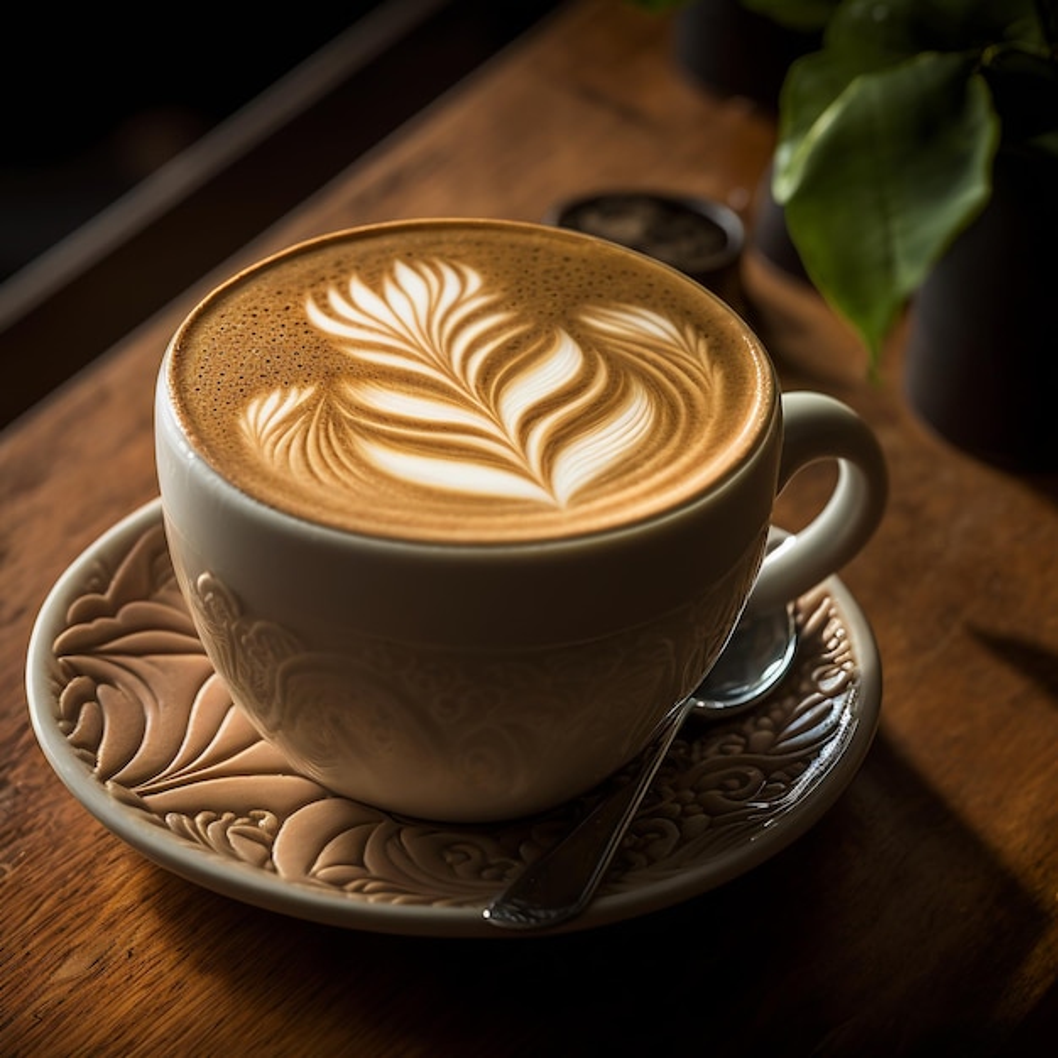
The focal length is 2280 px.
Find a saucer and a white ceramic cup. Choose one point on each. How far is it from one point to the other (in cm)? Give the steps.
Saucer: at (379, 859), depth ≈ 40.2 cm
White ceramic cup: at (496, 612), depth ≈ 37.0 cm
Gap across the image ≈ 4.9 cm
Depth gap = 40.2 - 37.0 = 3.2 cm
Distance = sqrt(gap across the image^2 + depth gap^2) = sqrt(4.9^2 + 3.2^2) = 5.9 cm
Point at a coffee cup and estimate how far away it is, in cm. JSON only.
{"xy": [480, 504], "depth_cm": 38.2}
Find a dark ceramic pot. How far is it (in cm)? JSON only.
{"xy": [665, 232], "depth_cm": 58.3}
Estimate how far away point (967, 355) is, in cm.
53.1
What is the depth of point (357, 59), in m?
0.77
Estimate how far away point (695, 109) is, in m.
0.69
